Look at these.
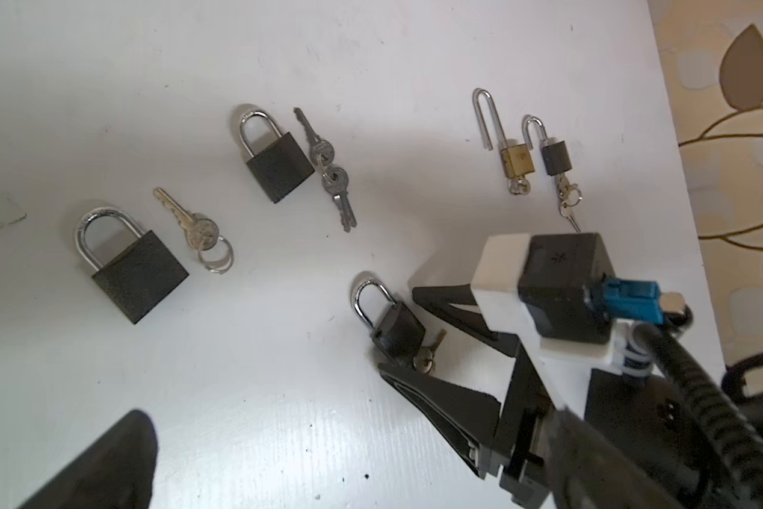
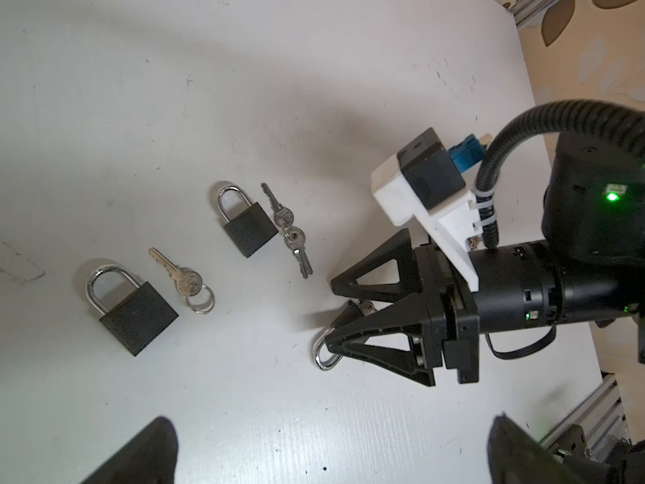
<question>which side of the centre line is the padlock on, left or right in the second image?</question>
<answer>left</answer>
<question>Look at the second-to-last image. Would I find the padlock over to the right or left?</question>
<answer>left</answer>
